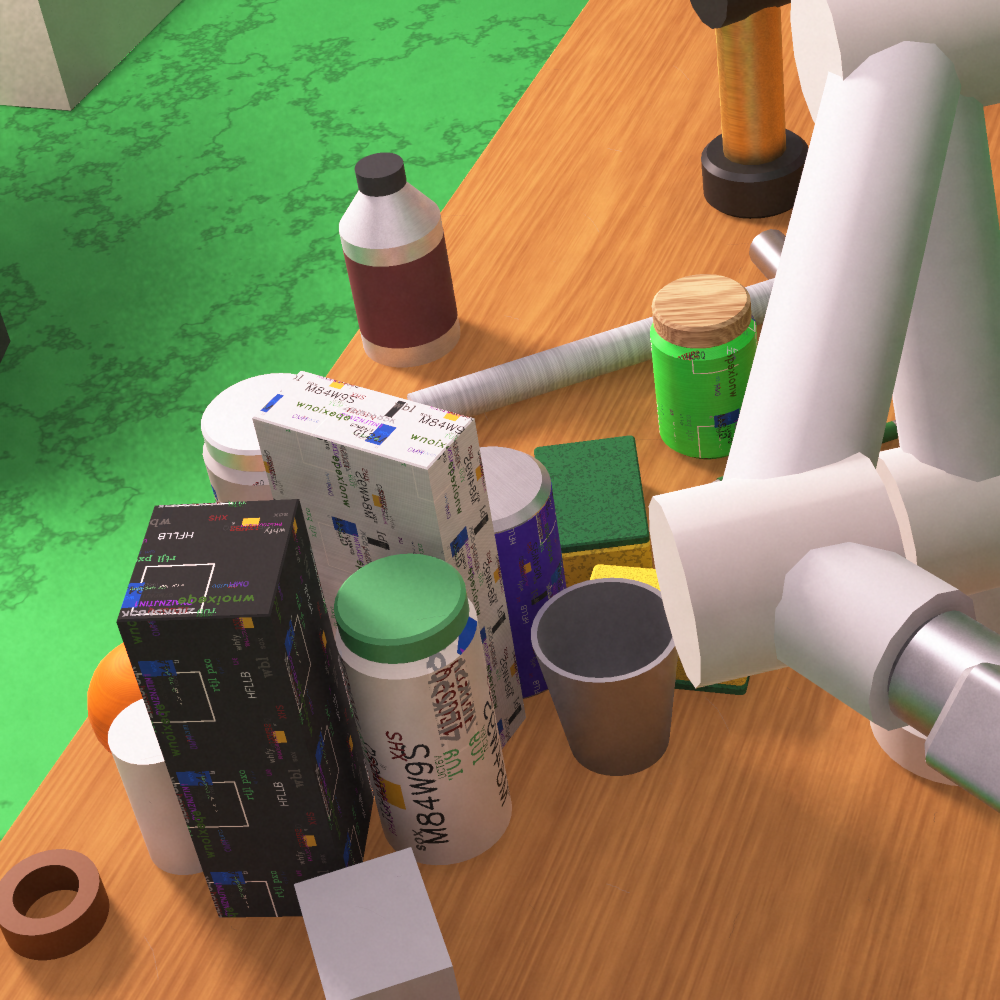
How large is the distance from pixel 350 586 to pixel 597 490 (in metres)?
0.246

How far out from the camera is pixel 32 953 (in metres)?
0.927

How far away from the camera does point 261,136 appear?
2907 millimetres

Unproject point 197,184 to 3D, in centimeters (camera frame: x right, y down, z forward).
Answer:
(-43.2, -45.1, 282.3)

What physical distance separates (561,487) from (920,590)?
1.441 feet

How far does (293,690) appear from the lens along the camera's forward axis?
0.834m

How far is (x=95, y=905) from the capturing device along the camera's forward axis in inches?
36.68

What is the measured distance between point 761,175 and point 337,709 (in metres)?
0.569

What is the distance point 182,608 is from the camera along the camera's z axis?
81.2 centimetres

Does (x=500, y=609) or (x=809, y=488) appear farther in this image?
(x=500, y=609)

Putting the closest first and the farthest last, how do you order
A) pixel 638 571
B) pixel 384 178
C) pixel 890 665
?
pixel 890 665
pixel 638 571
pixel 384 178

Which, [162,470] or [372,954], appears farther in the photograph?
[162,470]

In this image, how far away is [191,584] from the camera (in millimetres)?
823

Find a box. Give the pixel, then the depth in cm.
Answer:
(247, 699), 83.5 cm

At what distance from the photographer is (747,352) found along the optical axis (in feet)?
3.630

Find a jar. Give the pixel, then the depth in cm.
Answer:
(423, 707), 86.8 cm

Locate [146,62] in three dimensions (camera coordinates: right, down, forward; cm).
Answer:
(-56.2, -69.5, 314.1)

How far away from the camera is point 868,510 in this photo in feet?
2.283

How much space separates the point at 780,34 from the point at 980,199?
0.484m
